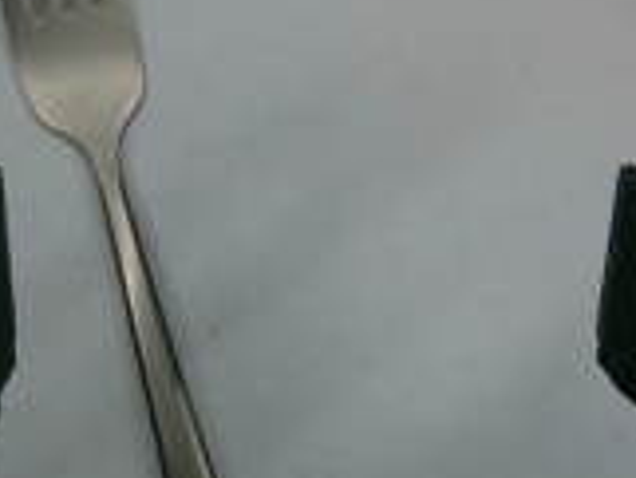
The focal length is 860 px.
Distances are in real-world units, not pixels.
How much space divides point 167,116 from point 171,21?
0.77 inches

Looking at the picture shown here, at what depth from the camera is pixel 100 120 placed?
0.520 feet

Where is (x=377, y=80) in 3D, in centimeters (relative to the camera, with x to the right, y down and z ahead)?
(1.1, -3.2, 17.0)

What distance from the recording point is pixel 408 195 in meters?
0.168

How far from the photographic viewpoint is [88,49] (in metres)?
0.160

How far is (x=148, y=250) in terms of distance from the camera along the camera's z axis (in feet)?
0.516

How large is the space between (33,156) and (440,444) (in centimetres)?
9.2

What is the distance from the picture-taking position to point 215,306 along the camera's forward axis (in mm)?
158

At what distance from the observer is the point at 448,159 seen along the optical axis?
0.559 feet

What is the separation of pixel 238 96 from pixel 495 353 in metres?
0.069

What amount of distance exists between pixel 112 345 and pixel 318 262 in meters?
0.041

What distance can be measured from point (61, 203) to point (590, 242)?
102 millimetres

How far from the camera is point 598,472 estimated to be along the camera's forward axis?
0.547 ft

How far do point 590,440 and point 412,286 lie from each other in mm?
43

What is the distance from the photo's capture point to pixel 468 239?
0.554ft

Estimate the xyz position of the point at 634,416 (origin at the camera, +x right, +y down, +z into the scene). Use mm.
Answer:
(59, 33, 170)

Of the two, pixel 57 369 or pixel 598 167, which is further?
pixel 598 167

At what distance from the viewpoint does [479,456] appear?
0.163 m

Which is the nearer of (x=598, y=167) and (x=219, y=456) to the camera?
(x=219, y=456)

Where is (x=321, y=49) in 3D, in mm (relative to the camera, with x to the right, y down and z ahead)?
(1, -38, 169)
